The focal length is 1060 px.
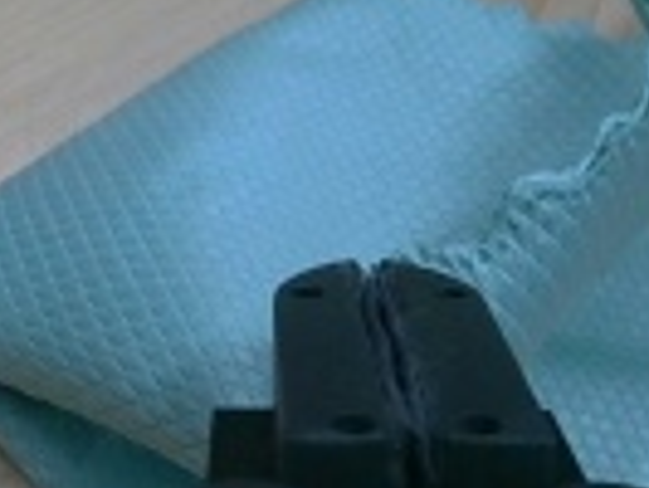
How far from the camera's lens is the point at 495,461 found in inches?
3.08

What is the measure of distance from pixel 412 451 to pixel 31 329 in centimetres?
6.1

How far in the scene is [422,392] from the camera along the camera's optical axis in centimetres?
8.5

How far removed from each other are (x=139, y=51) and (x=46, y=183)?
0.254ft

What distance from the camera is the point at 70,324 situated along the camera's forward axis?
11.6 cm

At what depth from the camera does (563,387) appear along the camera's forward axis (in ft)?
0.58

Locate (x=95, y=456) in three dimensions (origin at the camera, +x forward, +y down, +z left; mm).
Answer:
(148, 30, 33)

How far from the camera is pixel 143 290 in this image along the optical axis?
116 millimetres

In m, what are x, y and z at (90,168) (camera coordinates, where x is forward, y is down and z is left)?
(0.141, -0.010, 0.032)

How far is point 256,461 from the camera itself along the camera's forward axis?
8.2 cm

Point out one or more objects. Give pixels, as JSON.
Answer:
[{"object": "cloth", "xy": [207, 226]}]

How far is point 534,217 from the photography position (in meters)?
0.11

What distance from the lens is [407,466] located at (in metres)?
0.08
